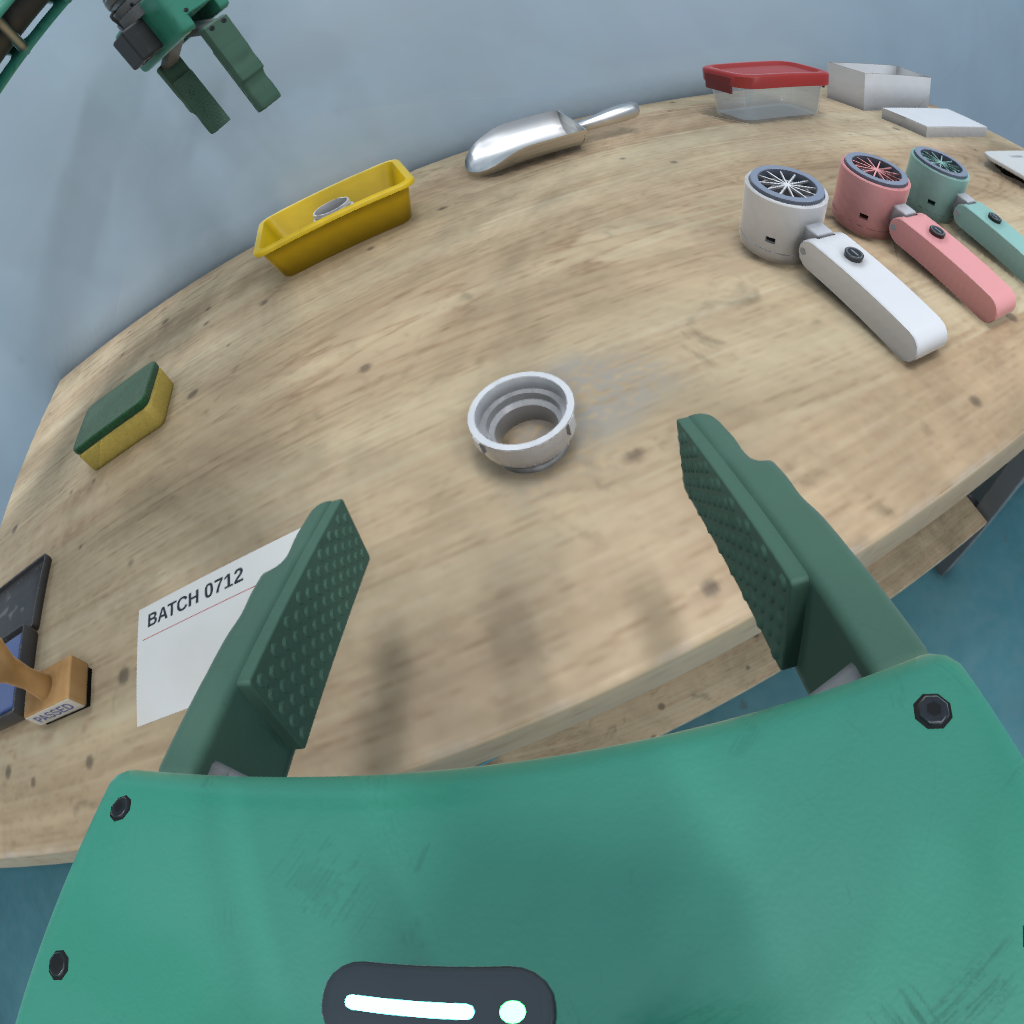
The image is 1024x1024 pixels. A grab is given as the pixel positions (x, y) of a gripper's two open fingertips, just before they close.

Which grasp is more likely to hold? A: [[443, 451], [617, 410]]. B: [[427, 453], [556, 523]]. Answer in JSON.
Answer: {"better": "A", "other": "slips"}

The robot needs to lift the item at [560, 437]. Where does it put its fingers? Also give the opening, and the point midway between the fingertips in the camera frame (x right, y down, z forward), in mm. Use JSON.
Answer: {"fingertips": [[458, 458], [600, 414]], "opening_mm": 72, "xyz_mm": [8, -37, 252]}

